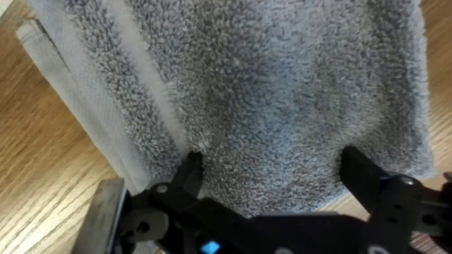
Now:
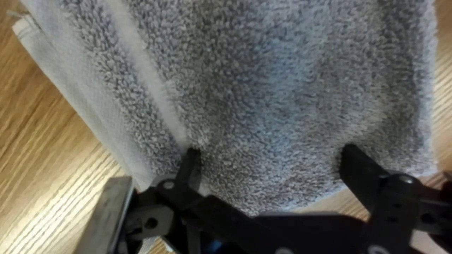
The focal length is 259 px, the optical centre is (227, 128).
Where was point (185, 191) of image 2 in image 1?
on the gripper
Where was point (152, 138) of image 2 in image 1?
moved
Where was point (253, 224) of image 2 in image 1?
on the gripper
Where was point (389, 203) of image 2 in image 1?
on the gripper
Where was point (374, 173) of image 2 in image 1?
on the gripper
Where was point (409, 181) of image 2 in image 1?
on the gripper
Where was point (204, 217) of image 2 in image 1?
on the gripper
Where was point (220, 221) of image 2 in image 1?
on the gripper
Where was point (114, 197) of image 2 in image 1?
on the gripper
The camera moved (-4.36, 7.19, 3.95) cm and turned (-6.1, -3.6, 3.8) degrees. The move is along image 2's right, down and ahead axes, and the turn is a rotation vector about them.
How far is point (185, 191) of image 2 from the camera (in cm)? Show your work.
In image 1: it moves with the camera, so can't triangulate
Depth by eye ≈ 10.8 cm
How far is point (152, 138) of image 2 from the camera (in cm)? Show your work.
In image 1: it moved, so can't triangulate
Depth by eye ≈ 15.2 cm
